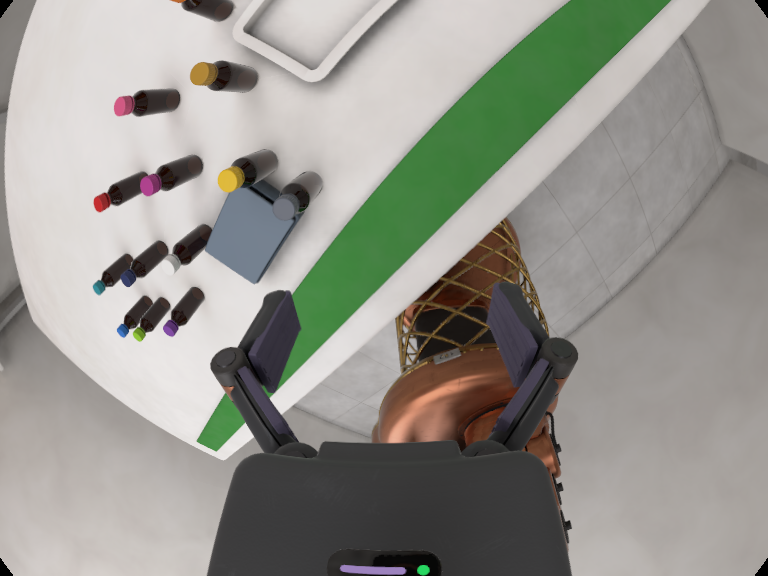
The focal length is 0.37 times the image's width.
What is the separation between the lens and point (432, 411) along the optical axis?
1.414ft

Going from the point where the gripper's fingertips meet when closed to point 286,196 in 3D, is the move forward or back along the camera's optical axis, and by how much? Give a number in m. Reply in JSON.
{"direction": "forward", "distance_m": 0.093}

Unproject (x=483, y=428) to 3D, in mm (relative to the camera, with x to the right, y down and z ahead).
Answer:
(164, 231, 407)

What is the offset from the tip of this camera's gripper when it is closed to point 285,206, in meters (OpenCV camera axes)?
(-0.090, -0.080, 0.092)

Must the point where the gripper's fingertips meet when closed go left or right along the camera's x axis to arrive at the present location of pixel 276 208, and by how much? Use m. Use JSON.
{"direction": "left", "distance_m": 0.098}

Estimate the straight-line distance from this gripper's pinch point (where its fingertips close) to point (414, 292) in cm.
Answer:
26.1

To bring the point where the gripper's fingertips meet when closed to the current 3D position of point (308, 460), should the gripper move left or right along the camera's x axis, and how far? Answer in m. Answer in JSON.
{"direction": "left", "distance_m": 0.020}

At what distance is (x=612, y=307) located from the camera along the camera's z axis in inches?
48.33

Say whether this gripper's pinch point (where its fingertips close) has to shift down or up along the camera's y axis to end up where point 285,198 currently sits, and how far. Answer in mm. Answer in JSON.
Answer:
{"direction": "up", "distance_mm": 86}

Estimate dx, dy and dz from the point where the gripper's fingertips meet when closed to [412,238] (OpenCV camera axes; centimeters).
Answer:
(3.1, -7.0, 20.6)

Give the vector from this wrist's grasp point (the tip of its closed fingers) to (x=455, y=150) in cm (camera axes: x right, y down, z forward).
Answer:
(7.5, -16.0, 14.4)

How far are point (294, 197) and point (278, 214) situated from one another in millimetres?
21

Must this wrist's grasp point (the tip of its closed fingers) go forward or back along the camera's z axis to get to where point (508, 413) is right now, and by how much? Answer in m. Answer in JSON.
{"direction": "back", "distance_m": 0.067}

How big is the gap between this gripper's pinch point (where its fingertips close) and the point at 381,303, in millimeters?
271

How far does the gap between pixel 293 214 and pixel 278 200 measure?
0.018 metres

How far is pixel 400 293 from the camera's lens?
1.299 ft

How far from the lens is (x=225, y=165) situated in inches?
11.41

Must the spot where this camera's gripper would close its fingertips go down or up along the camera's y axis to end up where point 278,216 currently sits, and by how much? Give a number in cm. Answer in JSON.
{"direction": "up", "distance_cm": 7.2}

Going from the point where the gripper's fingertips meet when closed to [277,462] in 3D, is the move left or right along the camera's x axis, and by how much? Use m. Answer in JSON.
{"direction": "left", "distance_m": 0.027}

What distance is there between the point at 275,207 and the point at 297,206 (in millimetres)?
20
